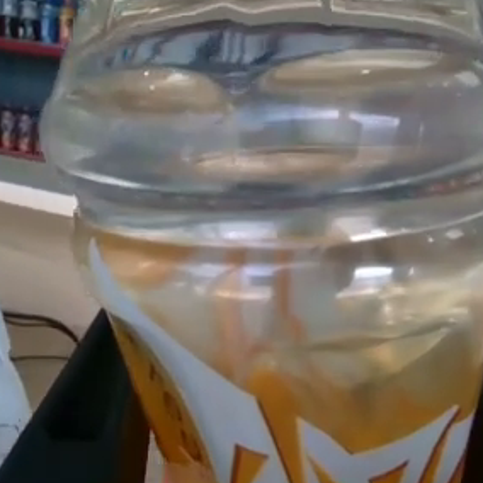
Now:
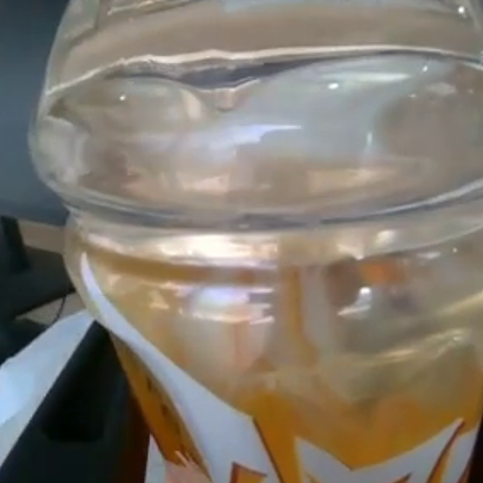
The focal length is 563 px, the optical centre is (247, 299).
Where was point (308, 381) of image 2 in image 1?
moved
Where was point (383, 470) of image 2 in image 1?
moved
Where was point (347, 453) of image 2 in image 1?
moved
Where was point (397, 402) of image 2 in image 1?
moved
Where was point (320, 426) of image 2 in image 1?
moved
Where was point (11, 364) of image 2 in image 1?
out of view
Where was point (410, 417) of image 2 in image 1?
moved
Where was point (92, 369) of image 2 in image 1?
on the gripper
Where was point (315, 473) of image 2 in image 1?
moved
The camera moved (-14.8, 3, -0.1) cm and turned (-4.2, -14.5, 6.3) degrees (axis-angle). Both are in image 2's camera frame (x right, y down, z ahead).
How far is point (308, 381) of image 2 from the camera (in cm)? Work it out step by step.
In image 1: it moved, so can't triangulate
Estimated depth ≈ 7.3 cm
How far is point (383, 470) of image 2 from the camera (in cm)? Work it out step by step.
In image 1: it moved, so can't triangulate
Estimated depth ≈ 8.0 cm
